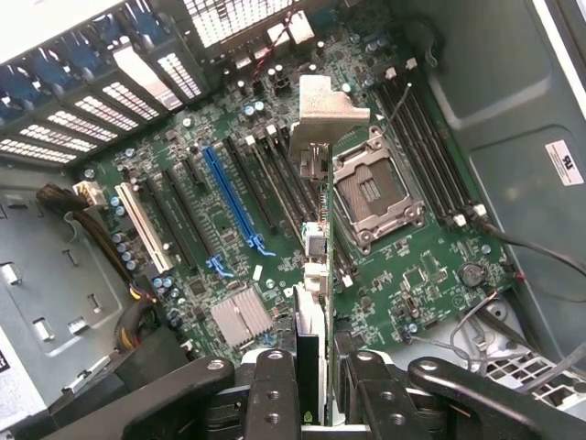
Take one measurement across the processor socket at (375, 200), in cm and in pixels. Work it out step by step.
True span ≈ 8.4 cm
Edges: (348, 151), (392, 231)
Apparent span = √((392 − 348)² + (231 − 151)²) = 91 px
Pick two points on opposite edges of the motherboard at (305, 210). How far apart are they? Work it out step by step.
True span ≈ 29.7 cm
Edges: (225, 70), (387, 351)
Apparent span = √((387 − 225)² + (351 − 70)²) = 324 px
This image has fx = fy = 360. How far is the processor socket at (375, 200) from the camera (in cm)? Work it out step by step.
Distance from the camera = focal length × true span ÷ apparent span = 360 × 8.4 ÷ 91 = 33.2 cm
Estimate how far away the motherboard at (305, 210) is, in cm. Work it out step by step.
Distance from the camera = focal length × true span ÷ apparent span = 360 × 29.7 ÷ 324 = 33.0 cm
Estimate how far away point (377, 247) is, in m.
0.335
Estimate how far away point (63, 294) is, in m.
0.245
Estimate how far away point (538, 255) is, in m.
0.296
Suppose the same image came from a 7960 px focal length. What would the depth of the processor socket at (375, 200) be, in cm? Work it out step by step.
Distance from the camera = focal length × true span ÷ apparent span = 7960 × 8.4 ÷ 91 = 734.8 cm
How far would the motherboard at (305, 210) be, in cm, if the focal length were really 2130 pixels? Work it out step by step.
Distance from the camera = focal length × true span ÷ apparent span = 2130 × 29.7 ÷ 324 = 195.2 cm
